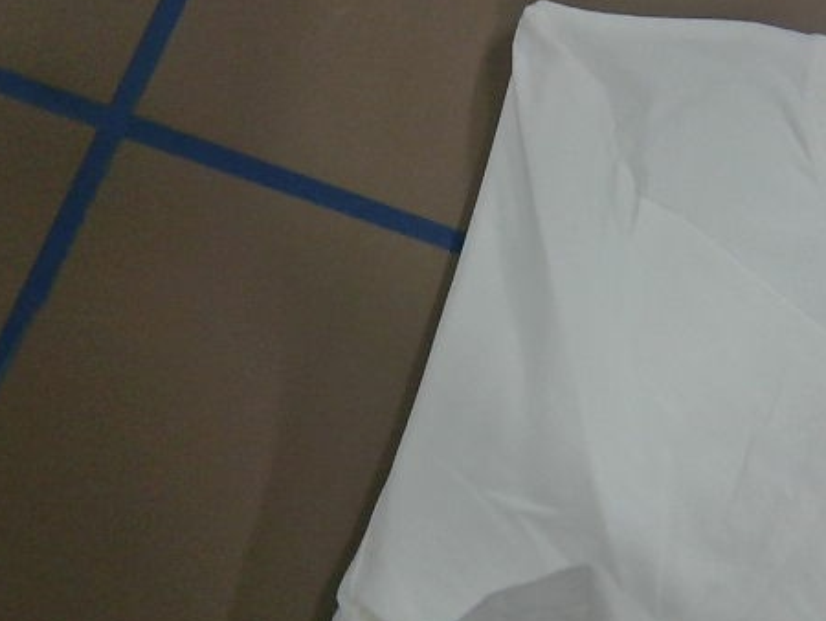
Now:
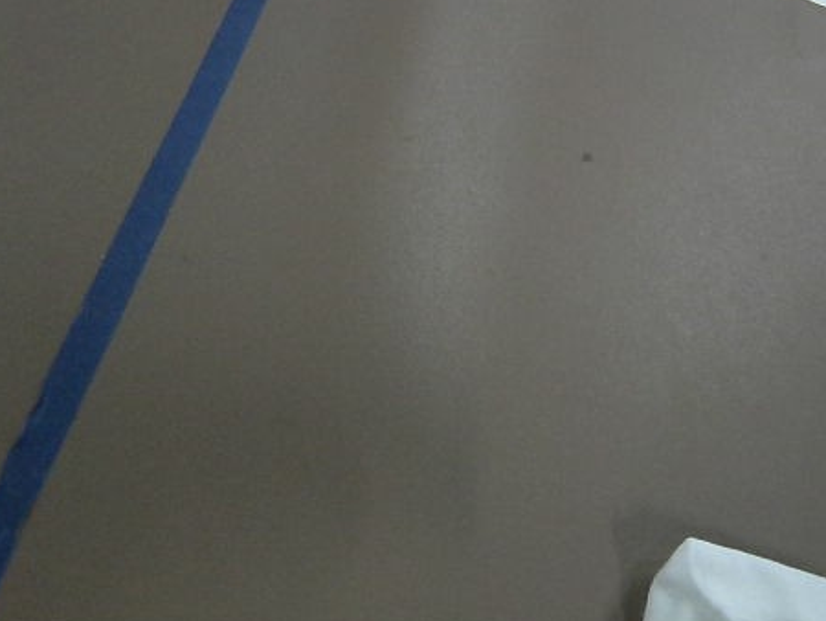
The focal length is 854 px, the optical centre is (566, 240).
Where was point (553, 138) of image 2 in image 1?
out of view
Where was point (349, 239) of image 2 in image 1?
out of view
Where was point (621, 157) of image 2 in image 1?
out of view
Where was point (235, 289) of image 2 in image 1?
out of view
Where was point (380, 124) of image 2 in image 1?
out of view
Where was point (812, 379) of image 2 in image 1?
out of view
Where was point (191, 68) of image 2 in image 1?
out of view
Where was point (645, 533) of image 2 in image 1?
out of view
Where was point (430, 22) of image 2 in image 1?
out of view
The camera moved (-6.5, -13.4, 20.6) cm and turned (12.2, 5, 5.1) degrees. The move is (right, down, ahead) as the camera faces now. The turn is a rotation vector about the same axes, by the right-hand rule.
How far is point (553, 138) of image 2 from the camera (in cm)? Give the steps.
Match in image 1: out of view, so can't triangulate
Depth ~ 29.1 cm
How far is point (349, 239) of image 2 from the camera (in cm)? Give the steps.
Match in image 1: out of view, so can't triangulate
Depth ~ 25.0 cm
